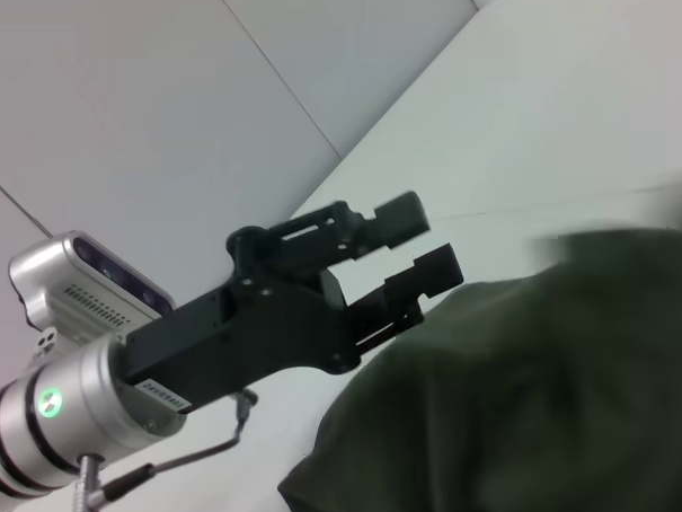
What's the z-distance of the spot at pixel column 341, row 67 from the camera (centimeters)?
107.3
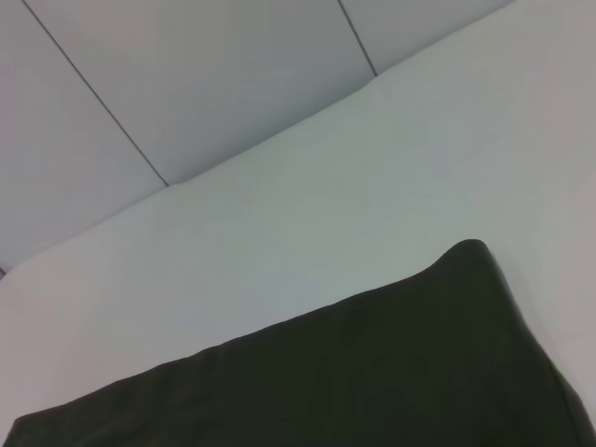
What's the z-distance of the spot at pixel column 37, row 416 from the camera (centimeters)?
58.3
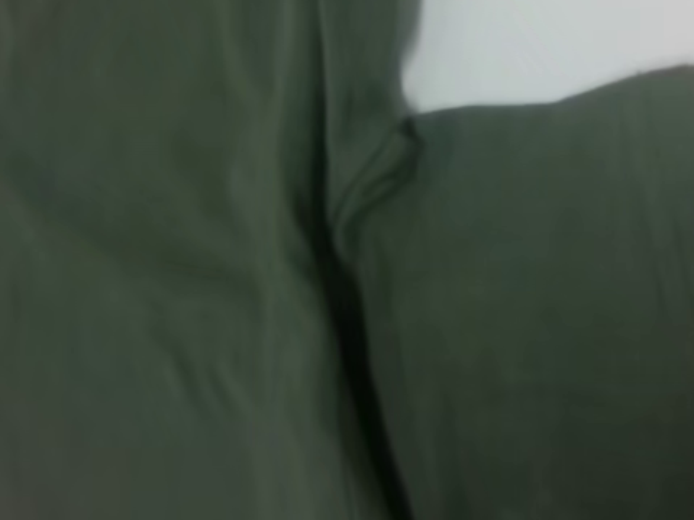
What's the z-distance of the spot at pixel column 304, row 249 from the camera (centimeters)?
24.0
